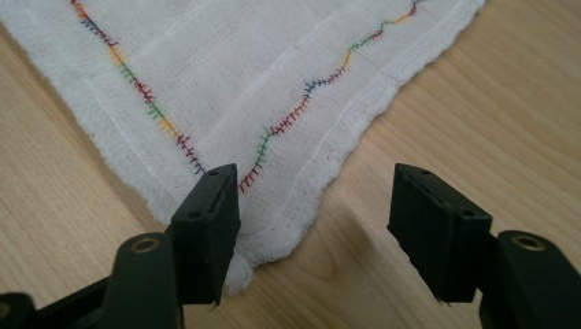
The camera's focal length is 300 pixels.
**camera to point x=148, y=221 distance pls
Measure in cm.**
10.3cm.

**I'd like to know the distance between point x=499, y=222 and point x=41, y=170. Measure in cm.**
18.3cm.

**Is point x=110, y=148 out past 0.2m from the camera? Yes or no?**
No.

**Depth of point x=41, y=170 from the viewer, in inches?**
4.2in.

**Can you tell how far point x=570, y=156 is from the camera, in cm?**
14.8cm.

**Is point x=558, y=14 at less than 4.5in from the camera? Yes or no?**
No.

